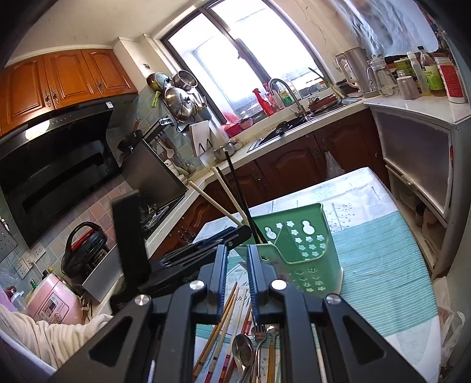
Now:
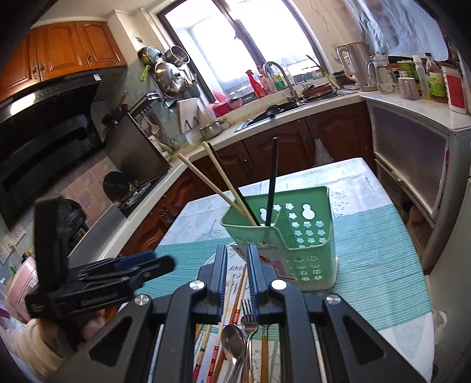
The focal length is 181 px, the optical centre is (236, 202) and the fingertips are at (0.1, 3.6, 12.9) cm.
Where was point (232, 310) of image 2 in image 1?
[244, 321]
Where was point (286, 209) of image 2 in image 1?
[287, 227]
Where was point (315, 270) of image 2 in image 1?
[317, 282]
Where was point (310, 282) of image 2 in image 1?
[315, 293]
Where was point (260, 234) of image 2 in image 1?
[262, 250]
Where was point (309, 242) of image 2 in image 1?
[313, 256]
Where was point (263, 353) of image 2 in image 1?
[270, 360]
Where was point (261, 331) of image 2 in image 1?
[269, 340]
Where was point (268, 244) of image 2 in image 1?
[270, 259]
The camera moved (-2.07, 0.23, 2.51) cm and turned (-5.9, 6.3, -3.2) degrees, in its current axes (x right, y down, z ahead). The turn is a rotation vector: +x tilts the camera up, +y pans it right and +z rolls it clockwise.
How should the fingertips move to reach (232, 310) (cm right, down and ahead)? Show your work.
Same point in image 1: (244, 321)
Lens distortion: too large to triangulate
Estimated depth: about 26.4 cm
Right of the camera: about -0.6 cm
Down from the camera: about 18.0 cm
Offset = (right, down, depth) - fingertips = (-0.6, 18.0, 26.4) - (0.1, 3.6, 12.9) = (-0.7, 14.4, 13.5) cm
Between the fingers? no
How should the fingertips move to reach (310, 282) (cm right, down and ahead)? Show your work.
Same point in image 1: (315, 293)
Lens distortion: too large to triangulate
Estimated depth: about 21.9 cm
Right of the camera: about 10.4 cm
Down from the camera: about 11.2 cm
Offset = (right, down, depth) - fingertips = (10.4, 11.2, 21.9) - (0.1, 3.6, 12.9) = (10.3, 7.6, 9.0) cm
Between the fingers? no
